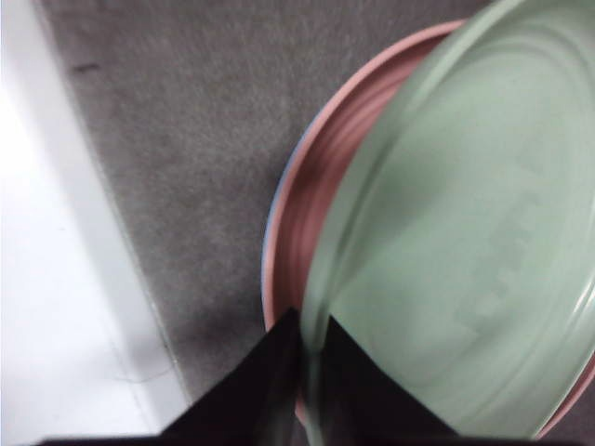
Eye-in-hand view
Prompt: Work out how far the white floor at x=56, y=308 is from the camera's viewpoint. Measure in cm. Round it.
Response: 16 cm

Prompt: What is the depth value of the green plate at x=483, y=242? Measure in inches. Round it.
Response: 6 in

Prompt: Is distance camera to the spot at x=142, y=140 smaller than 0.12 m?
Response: no

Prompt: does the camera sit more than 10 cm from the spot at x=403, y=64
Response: yes

